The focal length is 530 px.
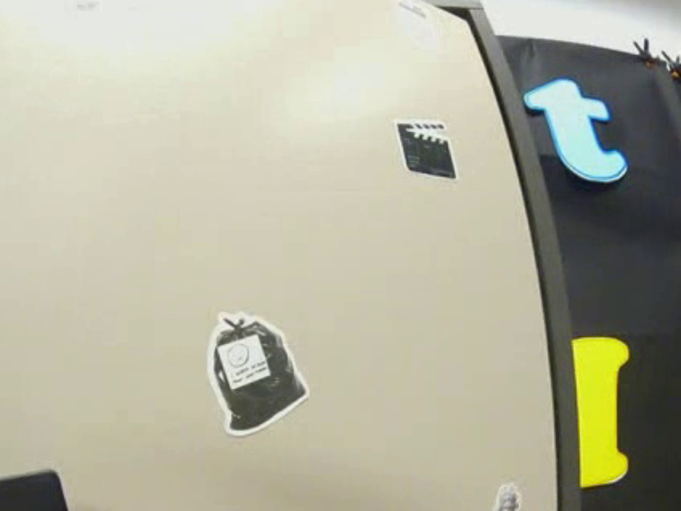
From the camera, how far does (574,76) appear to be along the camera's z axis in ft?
3.31

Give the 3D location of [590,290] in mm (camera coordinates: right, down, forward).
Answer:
(448, 48, 882)

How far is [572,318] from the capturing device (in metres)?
0.87

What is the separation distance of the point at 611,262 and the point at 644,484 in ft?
1.61

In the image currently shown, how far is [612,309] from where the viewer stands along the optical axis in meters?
0.88

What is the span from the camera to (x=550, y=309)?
341mm

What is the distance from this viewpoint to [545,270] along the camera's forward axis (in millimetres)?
347

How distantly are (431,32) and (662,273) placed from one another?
0.79 m

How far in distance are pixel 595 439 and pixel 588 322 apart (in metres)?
0.24

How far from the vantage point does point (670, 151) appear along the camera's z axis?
970 millimetres

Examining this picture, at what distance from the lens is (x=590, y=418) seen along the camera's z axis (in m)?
0.82

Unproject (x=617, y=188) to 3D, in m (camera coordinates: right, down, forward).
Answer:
(0.530, -0.185, 0.937)

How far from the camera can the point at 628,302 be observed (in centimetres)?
87.9

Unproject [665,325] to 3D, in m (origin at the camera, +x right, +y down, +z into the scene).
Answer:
(0.621, 0.110, 0.870)

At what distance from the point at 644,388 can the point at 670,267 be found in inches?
11.01

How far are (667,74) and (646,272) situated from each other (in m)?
0.62

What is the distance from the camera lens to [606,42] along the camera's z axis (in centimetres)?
106.8
